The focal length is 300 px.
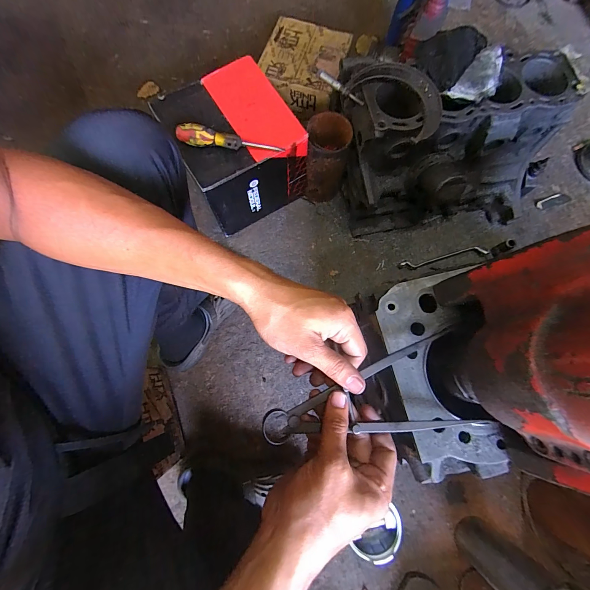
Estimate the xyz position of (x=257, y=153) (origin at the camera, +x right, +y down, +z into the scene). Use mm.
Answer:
(-72, -270, 565)

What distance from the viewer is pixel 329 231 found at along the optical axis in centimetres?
75.0

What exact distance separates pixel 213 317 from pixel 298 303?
0.410 m

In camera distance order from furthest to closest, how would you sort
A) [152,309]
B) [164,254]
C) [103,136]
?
1. [152,309]
2. [103,136]
3. [164,254]

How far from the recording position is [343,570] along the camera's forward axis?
590 mm

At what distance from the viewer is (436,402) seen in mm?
298

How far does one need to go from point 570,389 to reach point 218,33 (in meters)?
1.201

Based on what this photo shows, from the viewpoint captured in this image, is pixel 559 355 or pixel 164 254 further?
pixel 164 254

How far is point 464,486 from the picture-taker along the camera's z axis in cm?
62.0

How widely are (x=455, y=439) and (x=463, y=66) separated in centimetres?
59.4

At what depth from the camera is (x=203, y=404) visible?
0.657 m

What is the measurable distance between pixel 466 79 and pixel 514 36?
649 millimetres

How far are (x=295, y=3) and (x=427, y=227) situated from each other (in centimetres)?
82.4

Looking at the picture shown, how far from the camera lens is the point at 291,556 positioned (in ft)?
0.664

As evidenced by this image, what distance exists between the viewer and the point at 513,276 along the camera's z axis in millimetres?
217

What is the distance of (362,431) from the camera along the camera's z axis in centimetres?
26.5

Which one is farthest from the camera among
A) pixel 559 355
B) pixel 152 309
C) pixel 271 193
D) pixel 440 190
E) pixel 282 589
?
pixel 271 193

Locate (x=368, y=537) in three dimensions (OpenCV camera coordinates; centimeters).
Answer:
(14.0, 46.2, 56.6)

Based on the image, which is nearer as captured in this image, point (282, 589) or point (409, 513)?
point (282, 589)

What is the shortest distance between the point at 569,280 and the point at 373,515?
0.687 ft

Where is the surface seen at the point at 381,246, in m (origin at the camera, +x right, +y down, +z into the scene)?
(0.218, -0.122, 0.748)

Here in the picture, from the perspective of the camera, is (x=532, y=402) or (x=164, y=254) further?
(x=164, y=254)

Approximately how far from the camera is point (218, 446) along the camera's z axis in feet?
2.051
